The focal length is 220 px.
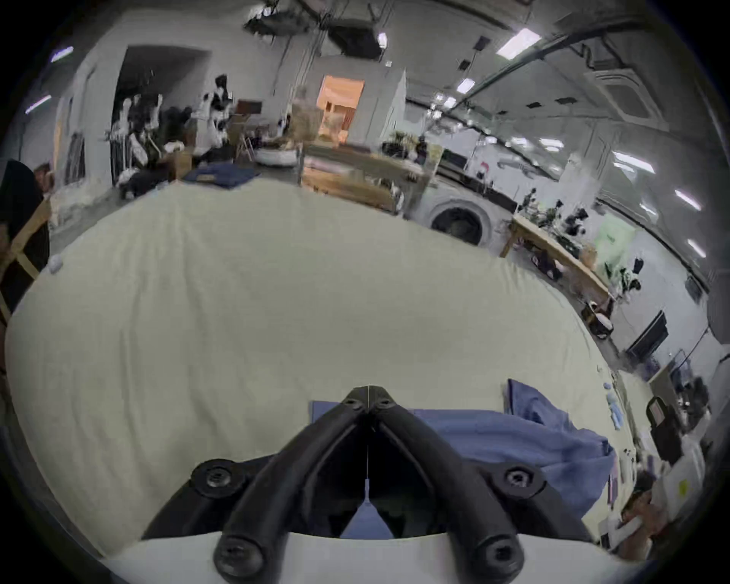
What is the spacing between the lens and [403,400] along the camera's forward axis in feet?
0.85

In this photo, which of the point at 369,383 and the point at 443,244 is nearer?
the point at 369,383

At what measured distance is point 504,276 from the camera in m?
0.70

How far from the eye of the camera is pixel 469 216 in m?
1.18

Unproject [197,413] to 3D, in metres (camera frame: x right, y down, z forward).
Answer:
(-0.181, 0.130, 0.163)

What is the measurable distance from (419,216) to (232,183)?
1015 mm

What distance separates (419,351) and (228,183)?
0.77 m

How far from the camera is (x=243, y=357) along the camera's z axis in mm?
234

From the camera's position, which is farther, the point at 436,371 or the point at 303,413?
the point at 436,371

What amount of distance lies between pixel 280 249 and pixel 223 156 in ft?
10.83

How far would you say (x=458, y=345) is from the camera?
1.204 ft

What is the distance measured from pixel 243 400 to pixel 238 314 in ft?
0.42

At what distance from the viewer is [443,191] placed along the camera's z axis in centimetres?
110.0

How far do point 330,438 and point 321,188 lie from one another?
147.9 cm

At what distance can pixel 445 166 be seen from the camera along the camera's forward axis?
1023mm

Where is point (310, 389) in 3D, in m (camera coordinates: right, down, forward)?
(-0.065, 0.115, 0.235)

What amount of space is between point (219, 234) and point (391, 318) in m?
0.40

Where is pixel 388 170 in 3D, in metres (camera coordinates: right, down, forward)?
(0.142, -0.764, 1.213)

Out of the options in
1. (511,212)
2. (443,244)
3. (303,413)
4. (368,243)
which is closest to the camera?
(303,413)

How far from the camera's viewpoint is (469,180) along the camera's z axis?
1031mm

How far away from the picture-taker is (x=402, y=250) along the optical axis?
589 millimetres

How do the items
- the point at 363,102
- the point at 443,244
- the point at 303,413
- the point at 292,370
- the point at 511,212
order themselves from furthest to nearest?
the point at 363,102 → the point at 511,212 → the point at 443,244 → the point at 292,370 → the point at 303,413

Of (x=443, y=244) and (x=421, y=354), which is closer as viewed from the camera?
(x=421, y=354)
